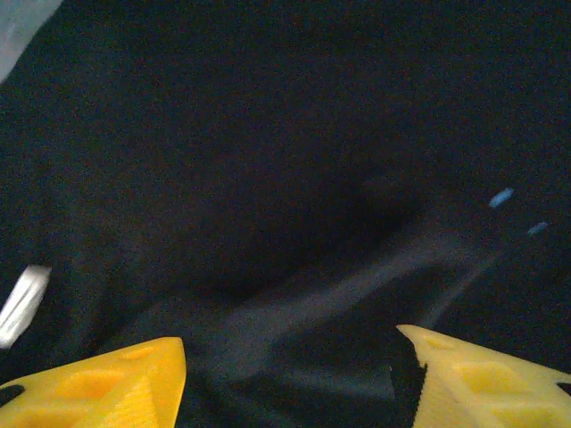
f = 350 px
In three-dimensional space, how far apart are the spot near (268, 152) and the spot at (161, 110)? Roughly is fine. Spell it out.
Answer:
Two inches
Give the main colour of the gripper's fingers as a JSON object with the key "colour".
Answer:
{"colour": "yellow"}
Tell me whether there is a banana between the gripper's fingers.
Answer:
No, there is no banana between the gripper's fingers.
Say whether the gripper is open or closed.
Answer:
The gripper is open.
